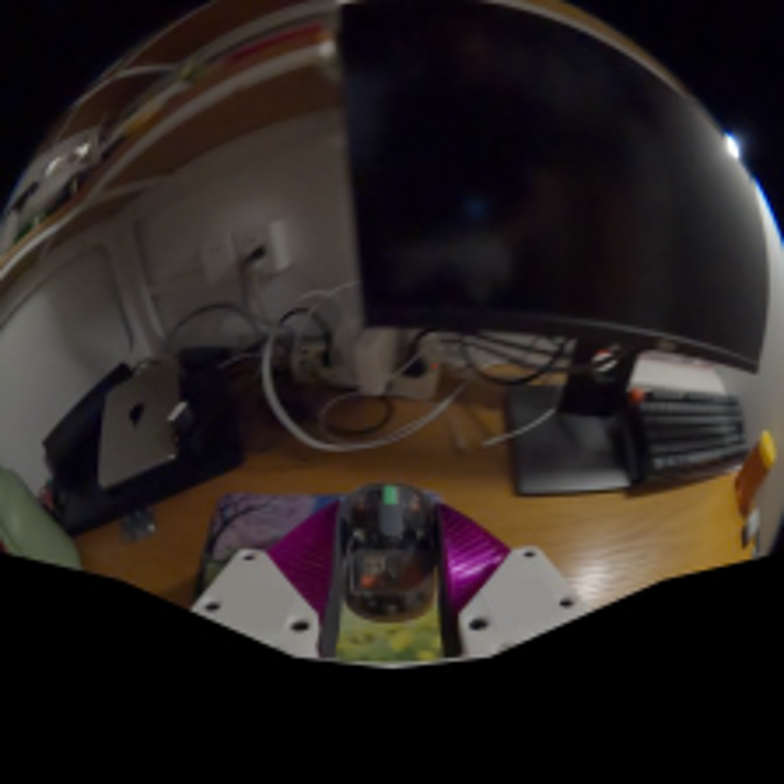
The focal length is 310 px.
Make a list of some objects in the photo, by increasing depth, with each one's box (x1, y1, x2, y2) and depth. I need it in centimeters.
1. colorful mouse pad: [336, 595, 444, 662]; 19.3 cm
2. white wall outlet: [200, 234, 234, 284]; 45.1 cm

